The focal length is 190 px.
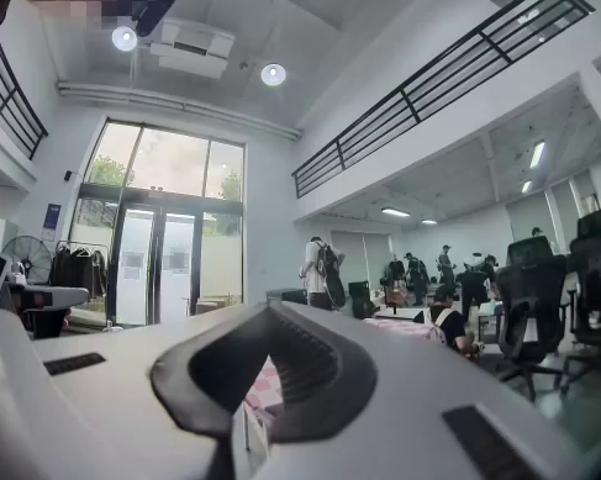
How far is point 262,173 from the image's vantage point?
422.8cm

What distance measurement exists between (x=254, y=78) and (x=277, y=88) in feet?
2.232

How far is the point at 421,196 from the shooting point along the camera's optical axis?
158.64 inches

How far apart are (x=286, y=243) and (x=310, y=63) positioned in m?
4.536

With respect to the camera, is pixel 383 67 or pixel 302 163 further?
pixel 302 163

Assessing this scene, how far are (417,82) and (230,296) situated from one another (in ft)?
16.380

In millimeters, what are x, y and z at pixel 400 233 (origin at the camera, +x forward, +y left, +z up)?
(7245, -4021, 168)

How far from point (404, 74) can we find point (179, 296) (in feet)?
18.081

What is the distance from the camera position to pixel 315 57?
3267mm

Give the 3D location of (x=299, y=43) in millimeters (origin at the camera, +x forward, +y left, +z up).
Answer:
(2889, -170, 4419)

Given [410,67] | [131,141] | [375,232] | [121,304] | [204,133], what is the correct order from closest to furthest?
[410,67] < [121,304] < [131,141] < [204,133] < [375,232]

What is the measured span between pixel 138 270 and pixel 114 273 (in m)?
0.470

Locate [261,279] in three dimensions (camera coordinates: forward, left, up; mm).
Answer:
(3779, 795, -828)

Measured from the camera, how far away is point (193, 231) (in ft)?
11.019

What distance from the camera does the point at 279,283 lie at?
3.992m

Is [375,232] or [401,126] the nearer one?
[401,126]

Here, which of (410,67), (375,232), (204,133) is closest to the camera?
(410,67)

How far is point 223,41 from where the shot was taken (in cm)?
208.7

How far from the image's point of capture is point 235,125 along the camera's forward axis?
3.940 m

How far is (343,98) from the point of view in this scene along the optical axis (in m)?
3.235

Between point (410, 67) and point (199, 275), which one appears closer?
point (410, 67)

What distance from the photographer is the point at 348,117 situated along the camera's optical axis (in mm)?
3211

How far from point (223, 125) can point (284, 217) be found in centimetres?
278.9
